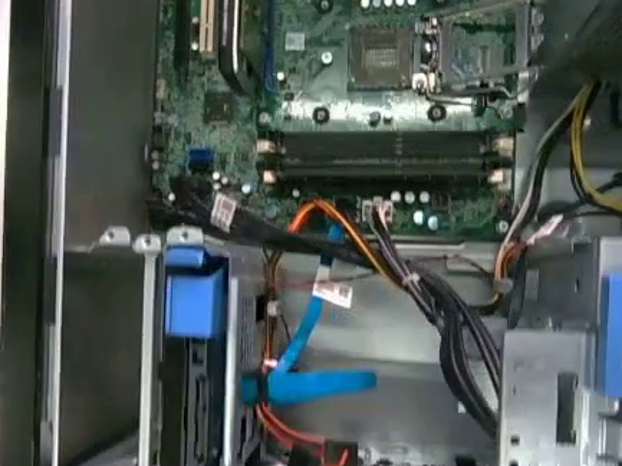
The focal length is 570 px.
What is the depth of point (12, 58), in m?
0.26
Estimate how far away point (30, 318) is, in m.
0.26
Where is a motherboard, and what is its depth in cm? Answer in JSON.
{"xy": [342, 71], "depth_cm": 38.4}
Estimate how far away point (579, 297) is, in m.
0.24
